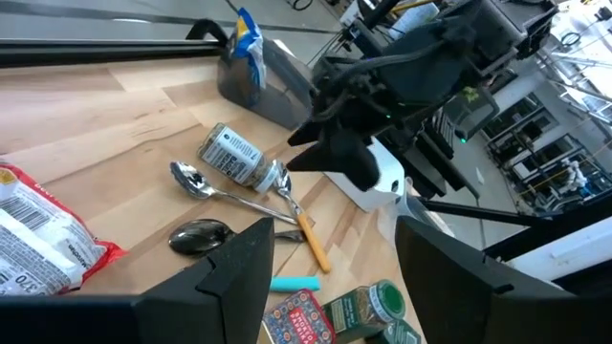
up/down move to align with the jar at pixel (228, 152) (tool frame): down 56 mm
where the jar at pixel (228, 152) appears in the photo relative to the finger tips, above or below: above
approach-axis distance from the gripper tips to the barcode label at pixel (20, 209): 106 mm
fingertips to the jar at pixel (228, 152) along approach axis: 298 mm
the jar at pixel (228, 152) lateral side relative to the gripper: left
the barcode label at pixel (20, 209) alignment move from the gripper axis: left 223 mm; down 46 mm
